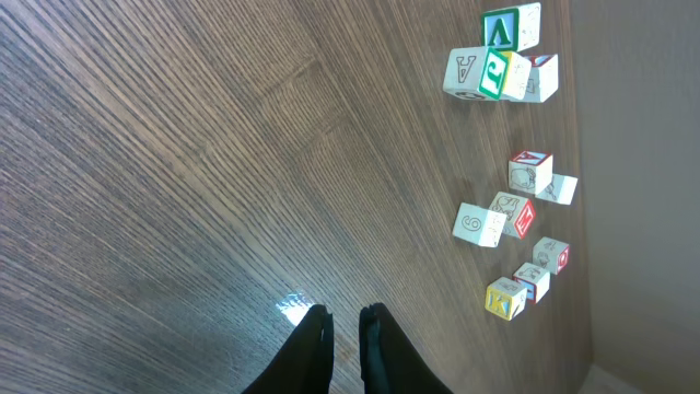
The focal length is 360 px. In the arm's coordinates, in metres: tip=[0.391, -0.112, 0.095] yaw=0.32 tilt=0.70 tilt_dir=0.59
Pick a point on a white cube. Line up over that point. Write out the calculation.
White cube: at (479, 222)
Where the gripper would land: (211, 217)
Error right in the picture ≈ 0.205 m
Error up in the picture ≈ -0.042 m
Picture right, in the arm's axes = (cos(yaw), sin(yaw)) = (cos(0.32), sin(0.32)) = (0.949, 0.315)
Picture up, in the arm's axes = (-sin(yaw), cos(yaw)) = (-0.315, 0.949)
Move = error right * picture right + error up * picture up = 0.205 * (0.949, 0.315) + (-0.042) * (-0.315, 0.949) = (0.208, 0.025) m
Target = tip + move = (0.391, -0.112) + (0.208, 0.025) = (0.599, -0.087) m
Distance to move = sqrt(0.208^2 + 0.025^2) = 0.209 m
Lined up to begin with (within 0.02 m)? 0.209 >= 0.02, so no
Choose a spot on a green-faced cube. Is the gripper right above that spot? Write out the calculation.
Green-faced cube: at (477, 65)
Where the gripper would land: (211, 217)
Error right in the picture ≈ 0.174 m
Error up in the picture ≈ 0.078 m
Picture right, in the arm's axes = (cos(yaw), sin(yaw)) = (cos(0.32), sin(0.32)) = (0.949, 0.315)
Picture up, in the arm's axes = (-sin(yaw), cos(yaw)) = (-0.315, 0.949)
Move = error right * picture right + error up * picture up = 0.174 * (0.949, 0.315) + 0.078 * (-0.315, 0.949) = (0.141, 0.129) m
Target = tip + move = (0.391, -0.112) + (0.141, 0.129) = (0.532, 0.017) m
Distance to move = sqrt(0.141^2 + 0.129^2) = 0.191 m
Lined up (within 0.02 m)? 0.191 >= 0.02, so no
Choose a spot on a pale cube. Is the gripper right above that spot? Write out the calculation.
Pale cube: at (550, 251)
Where the gripper would land: (211, 217)
Error right in the picture ≈ 0.380 m
Error up in the picture ≈ -0.119 m
Picture right, in the arm's axes = (cos(yaw), sin(yaw)) = (cos(0.32), sin(0.32)) = (0.949, 0.315)
Picture up, in the arm's axes = (-sin(yaw), cos(yaw)) = (-0.315, 0.949)
Move = error right * picture right + error up * picture up = 0.380 * (0.949, 0.315) + (-0.119) * (-0.315, 0.949) = (0.398, 0.007) m
Target = tip + move = (0.391, -0.112) + (0.398, 0.007) = (0.789, -0.105) m
Distance to move = sqrt(0.398^2 + 0.007^2) = 0.398 m
Lined up (within 0.02 m)? 0.398 >= 0.02, so no
